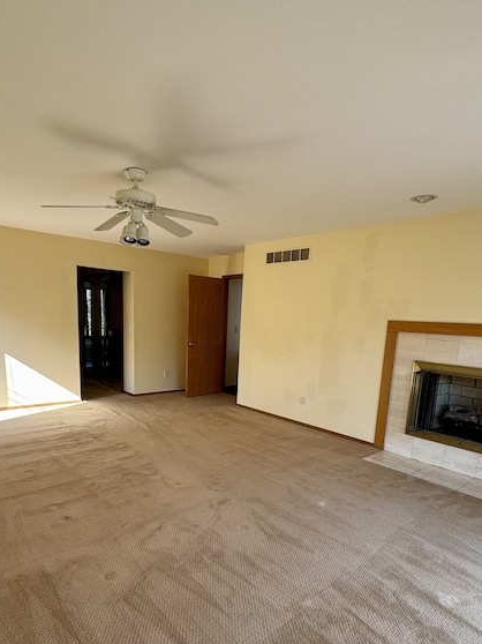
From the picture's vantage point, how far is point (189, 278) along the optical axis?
628cm

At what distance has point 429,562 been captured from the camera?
222cm

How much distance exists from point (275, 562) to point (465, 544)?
1.26 meters

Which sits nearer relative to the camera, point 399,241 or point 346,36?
point 346,36

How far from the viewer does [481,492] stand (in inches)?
129

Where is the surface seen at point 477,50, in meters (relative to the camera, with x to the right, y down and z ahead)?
(0.93, -1.04, 1.87)

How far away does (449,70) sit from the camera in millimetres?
1997

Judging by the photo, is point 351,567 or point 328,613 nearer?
point 328,613

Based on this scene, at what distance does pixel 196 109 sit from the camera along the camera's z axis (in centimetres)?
232

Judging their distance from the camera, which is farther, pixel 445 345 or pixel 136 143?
pixel 445 345

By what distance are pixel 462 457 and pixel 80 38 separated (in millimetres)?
4028

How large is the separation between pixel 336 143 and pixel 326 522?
2.36m

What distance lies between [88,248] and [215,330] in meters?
2.21

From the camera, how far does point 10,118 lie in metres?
2.45

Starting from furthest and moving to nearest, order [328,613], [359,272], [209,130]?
[359,272], [209,130], [328,613]

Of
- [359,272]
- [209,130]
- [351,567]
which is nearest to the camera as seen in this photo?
[351,567]

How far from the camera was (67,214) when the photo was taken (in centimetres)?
442

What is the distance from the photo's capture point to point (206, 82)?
211cm

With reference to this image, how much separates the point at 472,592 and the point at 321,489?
4.21 feet

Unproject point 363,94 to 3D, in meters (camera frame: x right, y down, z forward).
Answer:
(0.57, -1.03, 2.17)

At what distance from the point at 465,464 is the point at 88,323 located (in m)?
7.34

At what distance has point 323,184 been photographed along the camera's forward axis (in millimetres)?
3328

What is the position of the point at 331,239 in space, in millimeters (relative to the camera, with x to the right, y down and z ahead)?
(1009, -867, 4912)
